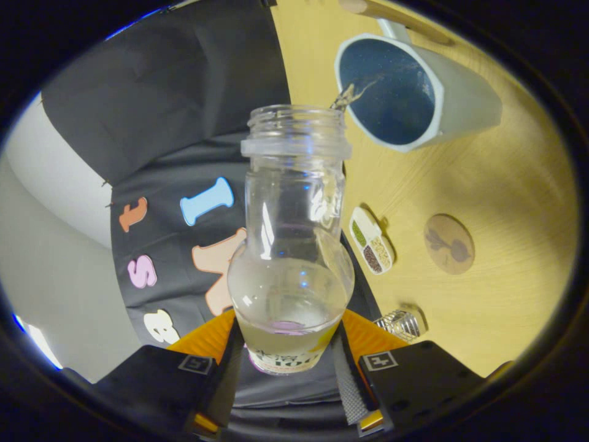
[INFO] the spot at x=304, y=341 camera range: 86 mm.
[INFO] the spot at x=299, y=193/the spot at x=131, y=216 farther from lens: The spot at x=131, y=216.
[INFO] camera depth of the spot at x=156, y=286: 826 mm.
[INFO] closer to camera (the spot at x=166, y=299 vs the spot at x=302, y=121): The spot at x=302, y=121.
